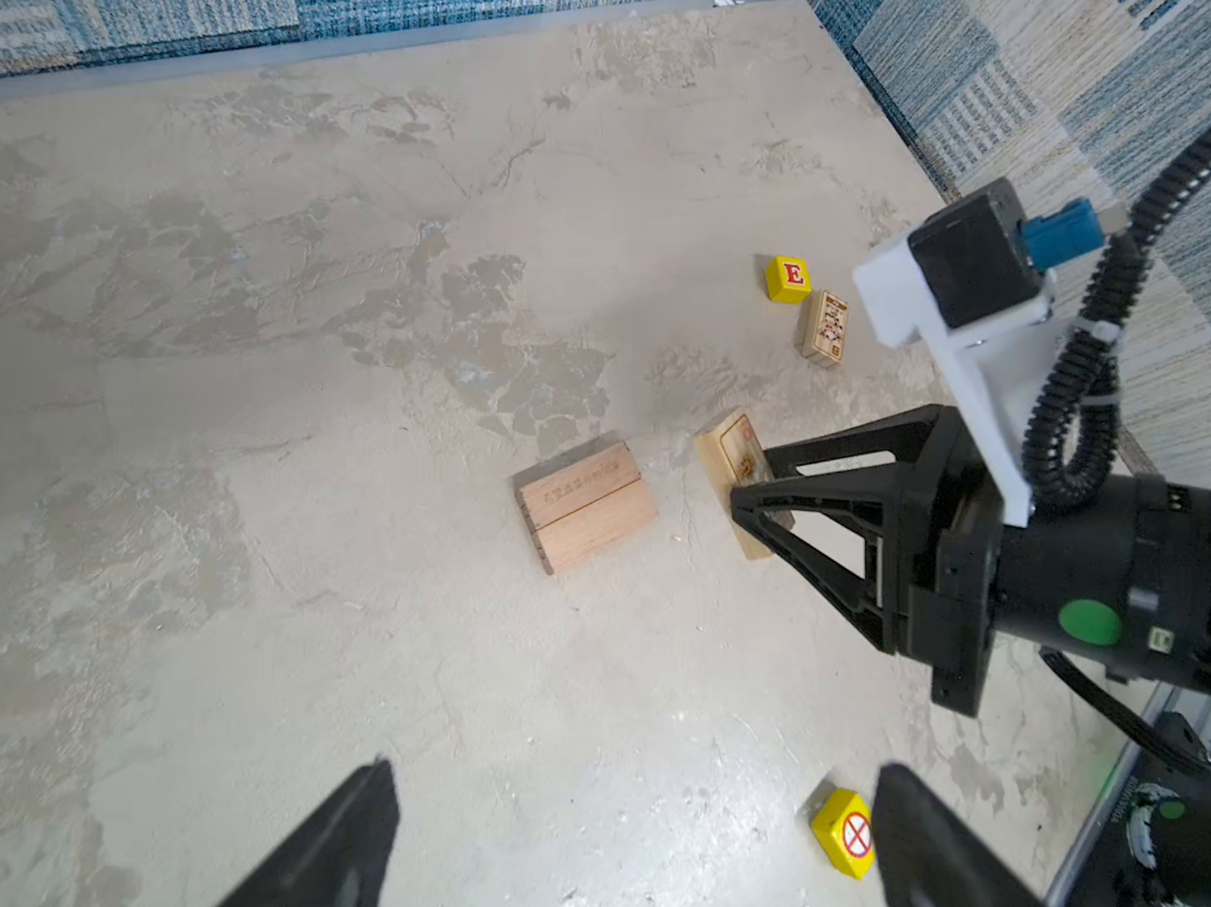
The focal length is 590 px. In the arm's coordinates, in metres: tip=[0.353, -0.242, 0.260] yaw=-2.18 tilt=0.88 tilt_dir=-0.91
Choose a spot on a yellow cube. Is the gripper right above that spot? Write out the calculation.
Yellow cube: at (841, 828)
Going straight down, the gripper lands at: (472, 673)
Gap right in the image: about 0.209 m
Gap up in the image: about -0.081 m
Image right, in the arm's axes = (cos(yaw), sin(yaw)) = (cos(-2.18), sin(-2.18)) = (-0.572, -0.820)
Image up, in the arm's axes = (-sin(yaw), cos(yaw)) = (0.820, -0.572)
Move = gap right * image right + gap up * image up = 0.209 * (-0.572, -0.820) + (-0.081) * (0.820, -0.572) = (-0.186, -0.125) m
Target = tip + move = (0.353, -0.242) + (-0.186, -0.125) = (0.167, -0.367) m
Length of the move = sqrt((-0.186)^2 + (-0.125)^2) = 0.224 m
Lined up (within 0.02 m)? 0.224 >= 0.02, so no
